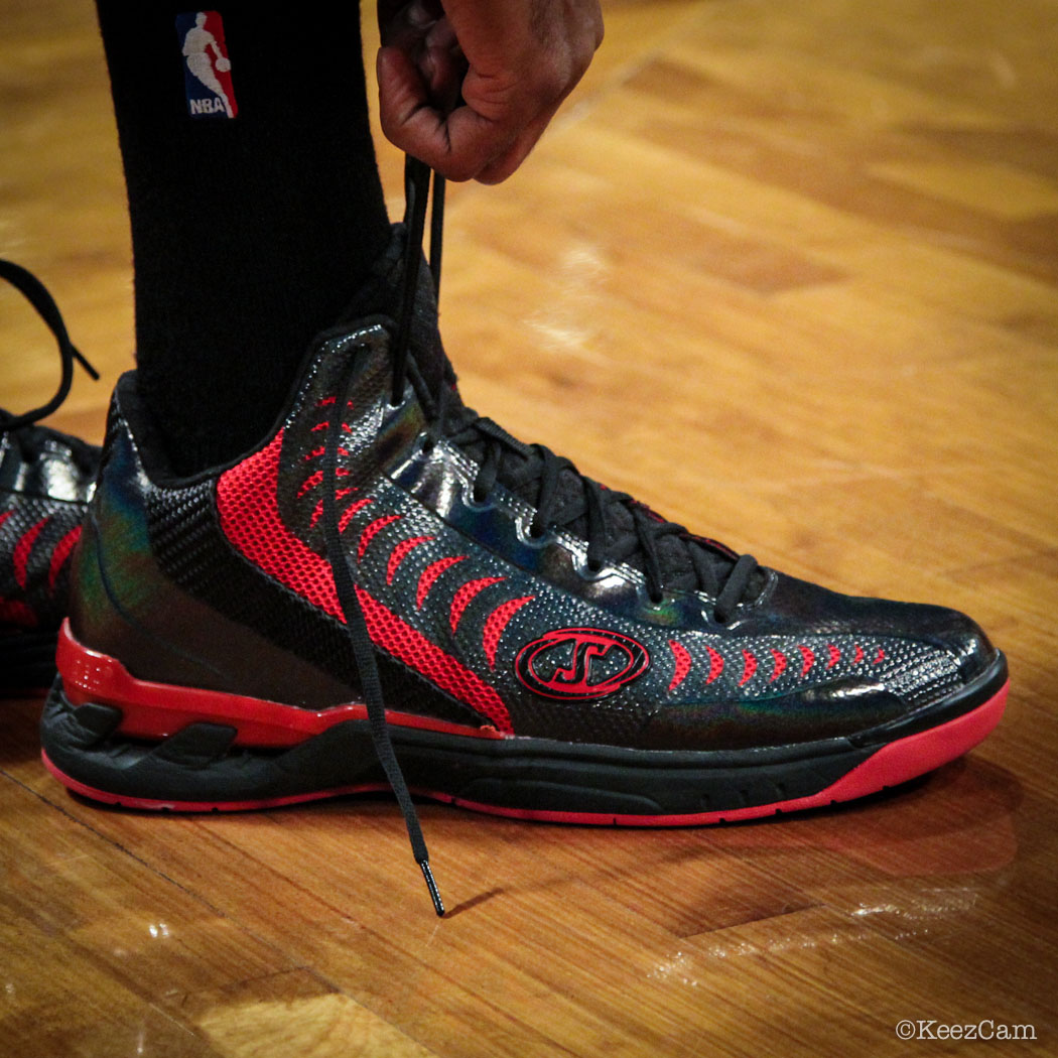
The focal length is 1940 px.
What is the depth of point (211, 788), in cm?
67.3
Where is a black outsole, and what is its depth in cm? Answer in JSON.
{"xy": [448, 767], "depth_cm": 67.1}
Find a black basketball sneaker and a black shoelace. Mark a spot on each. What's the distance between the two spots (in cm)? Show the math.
Black basketball sneaker: at (465, 623), depth ≈ 65.9 cm
Black shoelace: at (519, 474), depth ≈ 67.1 cm
Offset across the image ≈ 5.4 cm
Depth offset = 67.1 - 65.9 = 1.2 cm
Distance = sqrt(offset across the image^2 + depth offset^2) = sqrt(5.4^2 + 1.2^2) = 5.5 cm
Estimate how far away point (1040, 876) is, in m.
0.647
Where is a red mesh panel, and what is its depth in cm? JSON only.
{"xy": [270, 529], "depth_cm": 64.7}
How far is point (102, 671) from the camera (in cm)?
66.6
